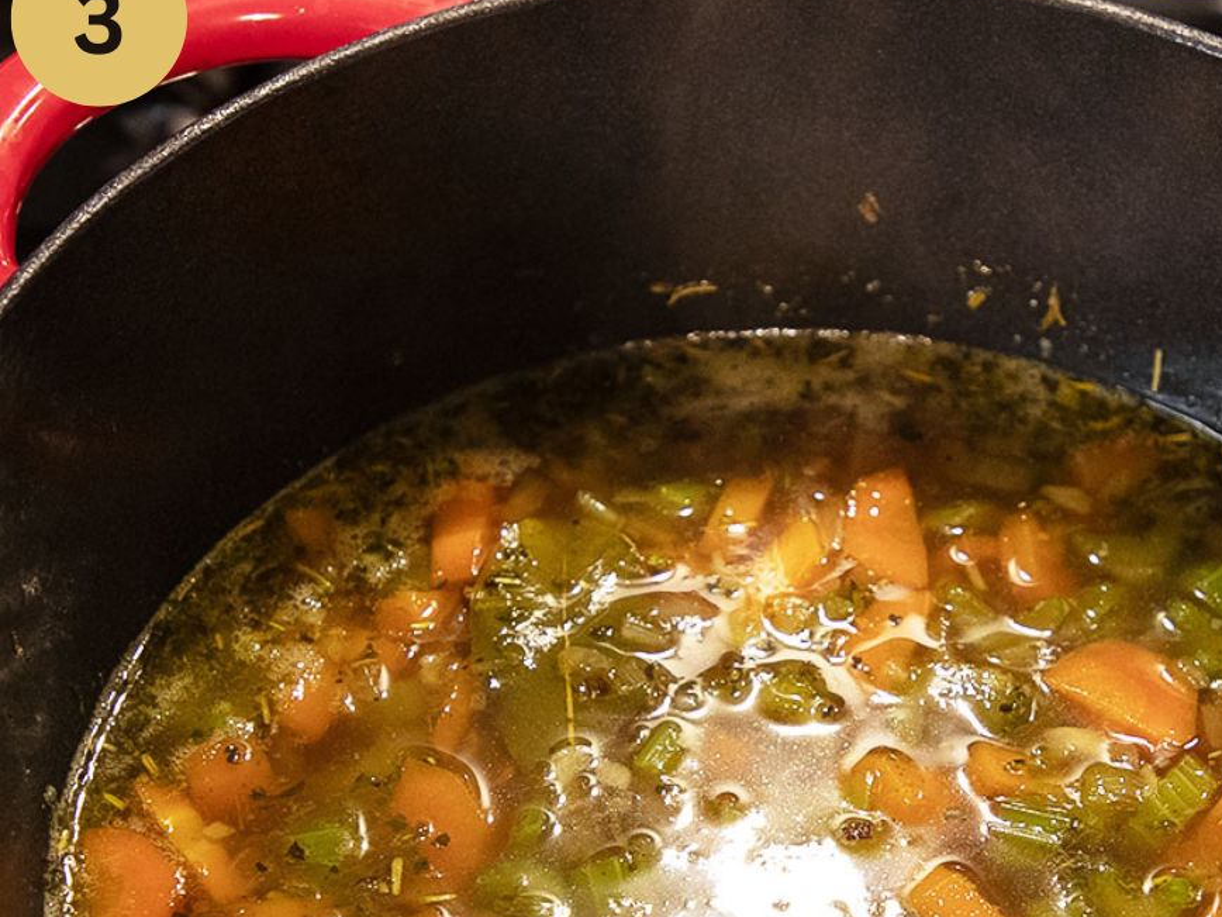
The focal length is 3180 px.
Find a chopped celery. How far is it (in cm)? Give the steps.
Location: (1139, 905)
Endpoints: (1087, 897), (1191, 907)
Apparent size = √((1191 - 1087)² + (907 - 897)²) = 104 px
Physical size ≈ 1.6 cm
Distance = focal length · physical size / apparent size = 3180 · 1.6 / 104 = 48.9 cm
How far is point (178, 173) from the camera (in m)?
0.498
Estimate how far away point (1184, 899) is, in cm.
49.0
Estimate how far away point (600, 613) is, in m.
0.530
